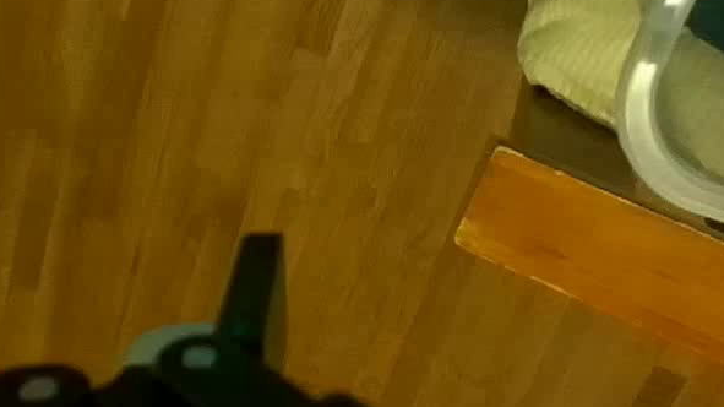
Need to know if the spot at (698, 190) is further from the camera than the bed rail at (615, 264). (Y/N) N
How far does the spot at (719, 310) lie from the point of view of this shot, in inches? 19 in or so.
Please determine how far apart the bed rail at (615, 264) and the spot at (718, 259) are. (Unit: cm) About 5 cm.
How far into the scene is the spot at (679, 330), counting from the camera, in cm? 50 cm, roughly.
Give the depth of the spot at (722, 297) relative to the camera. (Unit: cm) Approximately 49 cm.
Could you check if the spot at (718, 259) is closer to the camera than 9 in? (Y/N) N
